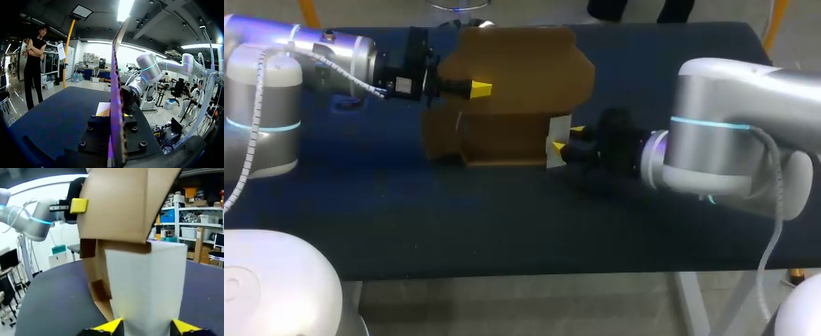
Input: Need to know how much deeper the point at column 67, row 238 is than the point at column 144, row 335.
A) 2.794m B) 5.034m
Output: A
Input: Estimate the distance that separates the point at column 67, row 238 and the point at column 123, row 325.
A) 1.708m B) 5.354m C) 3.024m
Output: C
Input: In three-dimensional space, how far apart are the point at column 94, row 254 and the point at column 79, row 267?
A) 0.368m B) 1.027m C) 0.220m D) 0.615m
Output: A
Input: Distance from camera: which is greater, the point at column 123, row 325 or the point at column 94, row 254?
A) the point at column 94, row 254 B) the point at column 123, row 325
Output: A
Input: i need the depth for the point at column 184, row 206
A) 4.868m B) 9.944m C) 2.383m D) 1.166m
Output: C
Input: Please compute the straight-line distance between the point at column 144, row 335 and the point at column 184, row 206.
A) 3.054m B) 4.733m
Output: A
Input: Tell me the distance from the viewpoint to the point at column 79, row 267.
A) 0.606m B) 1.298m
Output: A
